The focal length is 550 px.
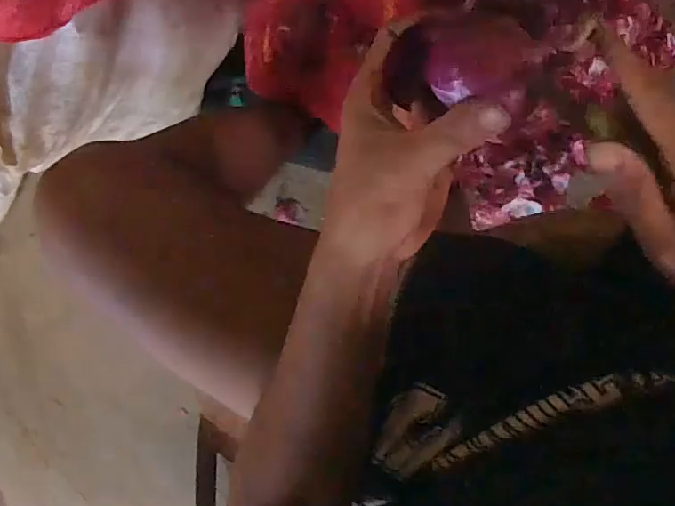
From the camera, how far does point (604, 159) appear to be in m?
0.222

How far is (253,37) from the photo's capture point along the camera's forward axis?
623mm

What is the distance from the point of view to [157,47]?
66.5 centimetres

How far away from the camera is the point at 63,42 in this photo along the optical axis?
53.2 cm

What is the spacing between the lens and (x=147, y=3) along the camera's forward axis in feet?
2.001

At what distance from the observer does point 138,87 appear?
68.5 cm

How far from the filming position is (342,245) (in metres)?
0.302

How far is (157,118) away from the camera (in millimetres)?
761

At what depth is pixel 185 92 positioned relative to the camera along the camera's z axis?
2.530ft
